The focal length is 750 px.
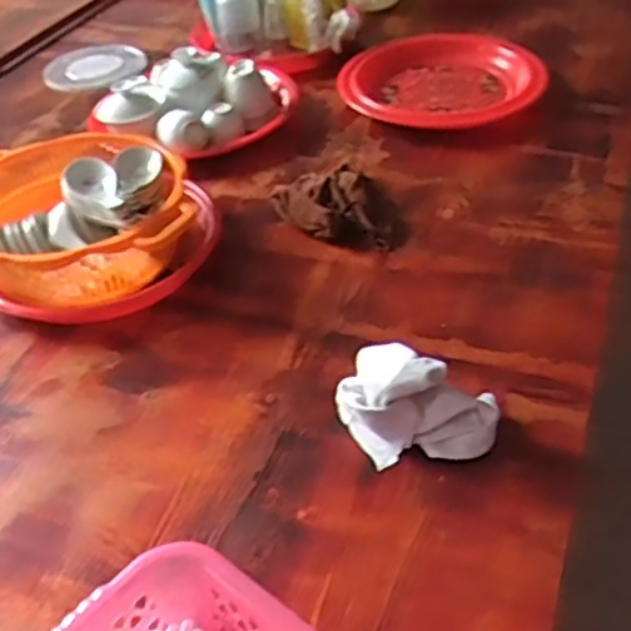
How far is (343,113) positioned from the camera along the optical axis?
3.030 feet

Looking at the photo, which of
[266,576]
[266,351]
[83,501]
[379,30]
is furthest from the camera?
[379,30]

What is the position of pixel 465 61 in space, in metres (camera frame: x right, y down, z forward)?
(0.202, -0.341, 1.011)

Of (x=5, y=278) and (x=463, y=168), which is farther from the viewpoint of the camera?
(x=463, y=168)

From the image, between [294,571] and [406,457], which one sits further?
[406,457]

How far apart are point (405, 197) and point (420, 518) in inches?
15.63

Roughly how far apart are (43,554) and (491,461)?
31.8 centimetres

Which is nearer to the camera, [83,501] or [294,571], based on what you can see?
[294,571]

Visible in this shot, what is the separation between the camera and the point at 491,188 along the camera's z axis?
0.79 m

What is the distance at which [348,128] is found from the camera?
91.6 centimetres

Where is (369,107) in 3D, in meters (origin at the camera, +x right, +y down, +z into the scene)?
(0.066, -0.251, 0.907)

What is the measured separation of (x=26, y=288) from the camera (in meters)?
0.69

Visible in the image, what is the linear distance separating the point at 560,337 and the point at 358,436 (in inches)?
7.91

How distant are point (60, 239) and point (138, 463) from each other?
264mm

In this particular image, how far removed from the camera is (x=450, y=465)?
1.767 feet

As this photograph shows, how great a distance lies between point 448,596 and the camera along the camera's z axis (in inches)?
18.58

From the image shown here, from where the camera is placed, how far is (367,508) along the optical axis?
0.53 metres

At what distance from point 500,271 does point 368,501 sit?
27.6 cm

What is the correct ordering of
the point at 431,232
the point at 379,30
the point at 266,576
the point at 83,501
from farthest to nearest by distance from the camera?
the point at 379,30 > the point at 431,232 > the point at 83,501 > the point at 266,576

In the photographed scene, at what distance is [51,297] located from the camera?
26.99 inches

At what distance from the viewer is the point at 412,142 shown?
0.88 m

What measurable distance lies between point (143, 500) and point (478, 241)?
0.40m

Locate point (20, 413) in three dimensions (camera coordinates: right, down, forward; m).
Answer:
(-0.238, 0.079, 0.615)
